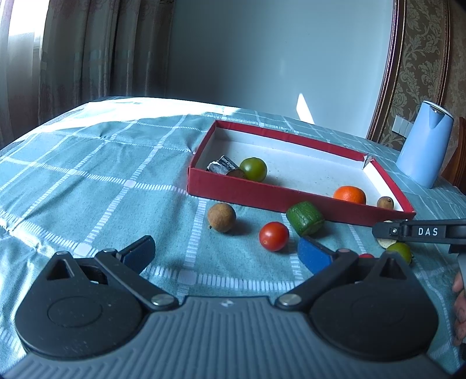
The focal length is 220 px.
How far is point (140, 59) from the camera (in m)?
0.96
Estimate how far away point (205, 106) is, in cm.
57.1
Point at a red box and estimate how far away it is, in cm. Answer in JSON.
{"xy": [306, 169], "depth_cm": 33.5}
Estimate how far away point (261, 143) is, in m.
0.38
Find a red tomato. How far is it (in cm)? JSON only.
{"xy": [274, 234], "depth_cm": 17.5}
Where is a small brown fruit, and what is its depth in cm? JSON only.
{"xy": [220, 216], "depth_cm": 18.3}
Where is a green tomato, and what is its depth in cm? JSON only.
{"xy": [254, 167], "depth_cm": 25.1}
